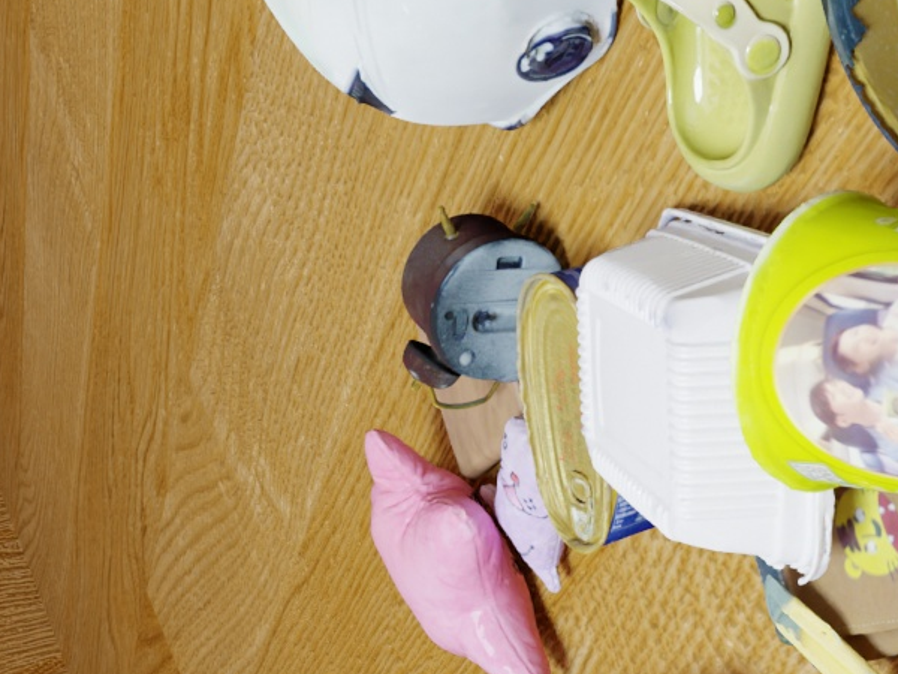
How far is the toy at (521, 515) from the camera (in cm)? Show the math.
Endpoints: (504, 426), (556, 593)
Physical size ≈ 10.1 cm
Apparent size = sqrt((556 - 504)^2 + (593 - 426)^2) = 175 px
Focal length ≈ 1370 px
Depth = focal length * physical size / apparent size = 1370 * 10.1 / 175 = 79.1 cm
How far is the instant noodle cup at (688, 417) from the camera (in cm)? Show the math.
Endpoints: (681, 208), (773, 567)
Physical size ≈ 15.9 cm
Apparent size = sqrt((773 - 681)^2 + (567 - 208)^2) = 371 px
Depth = focal length * physical size / apparent size = 1370 * 15.9 / 371 = 58.7 cm
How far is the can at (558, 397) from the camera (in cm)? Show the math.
Endpoints: (529, 279), (605, 545)
Physical size ≈ 14.2 cm
Apparent size = sqrt((605 - 529)^2 + (545 - 279)^2) = 277 px
Depth = focal length * physical size / apparent size = 1370 * 14.2 / 277 = 70.2 cm
